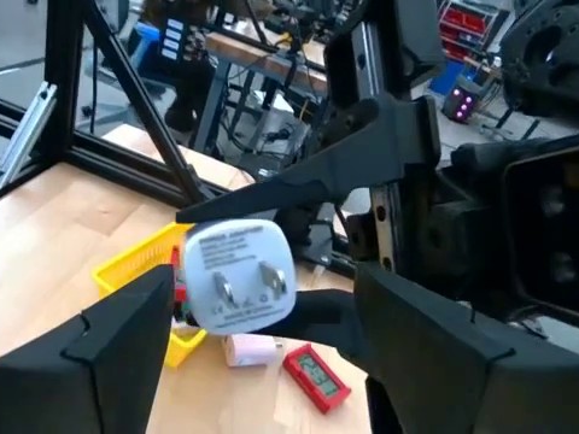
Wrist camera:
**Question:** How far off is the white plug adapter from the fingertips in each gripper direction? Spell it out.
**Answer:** One centimetre left; zero centimetres up; zero centimetres forward.

